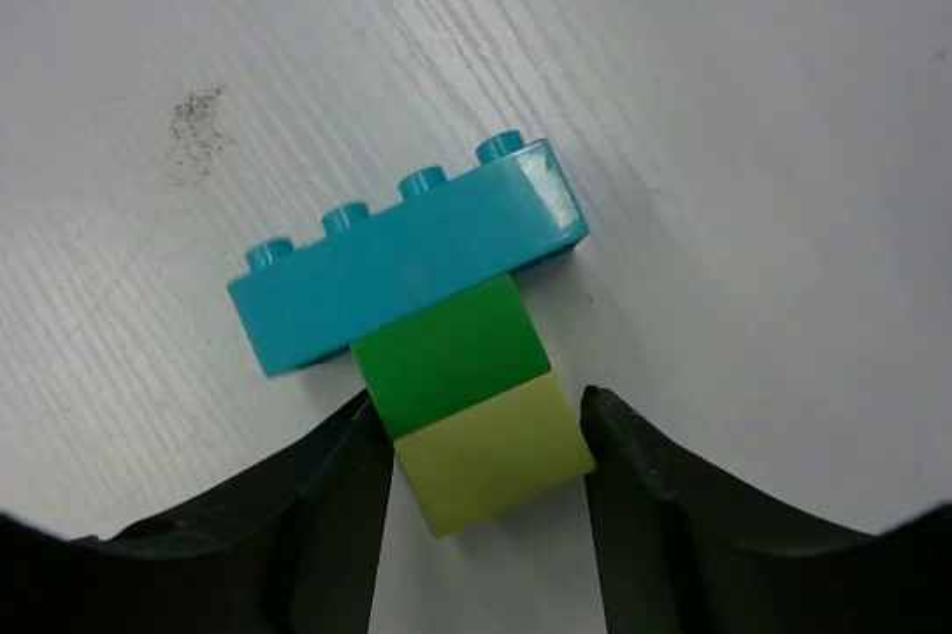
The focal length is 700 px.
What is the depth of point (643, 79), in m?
0.151
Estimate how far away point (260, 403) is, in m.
0.154
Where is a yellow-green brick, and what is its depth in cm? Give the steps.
Location: (510, 448)
Edges: (415, 491), (575, 420)
Apparent size = √((575 - 415)² + (491 - 420)²) = 175 px
Physical size ≈ 3.1 cm
Depth = focal length × physical size / apparent size = 700 × 3.1 / 175 = 12.4 cm
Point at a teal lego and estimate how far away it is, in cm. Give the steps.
Location: (466, 229)
Edges: (242, 321), (565, 178)
Apparent size = √((565 - 242)² + (321 - 178)²) = 353 px
Physical size ≈ 6.3 cm
Depth = focal length × physical size / apparent size = 700 × 6.3 / 353 = 12.5 cm
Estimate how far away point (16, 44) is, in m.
0.156
